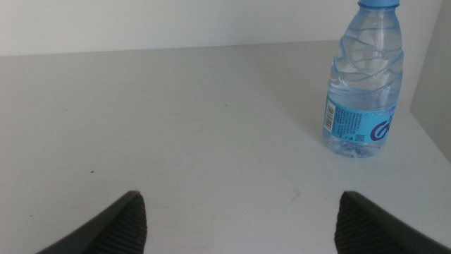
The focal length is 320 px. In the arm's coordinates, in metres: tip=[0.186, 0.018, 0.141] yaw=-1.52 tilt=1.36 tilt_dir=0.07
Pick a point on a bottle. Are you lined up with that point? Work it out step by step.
Bottle: pixel (365, 80)
Spot straight below the gripper: below the picture
Offset right in the picture ≈ 0.114 m
Offset up in the picture ≈ 0.180 m
Picture right, in the arm's axes = (cos(yaw), sin(yaw)) = (cos(-1.52), sin(-1.52)) = (0.051, -0.999)
Picture up, in the arm's axes = (-sin(yaw), cos(yaw)) = (0.999, 0.051)
Move = offset right · picture right + offset up · picture up = 0.114 · (0.051, -0.999) + 0.180 · (0.999, 0.051) = (0.186, -0.105) m
Target = tip + move = (0.186, 0.018) + (0.186, -0.105) = (0.372, -0.087) m
Distance to move = √(0.186² + (-0.105)²) = 0.214 m
Lined up (within 0.02 m)? 0.214 ≥ 0.02, so no
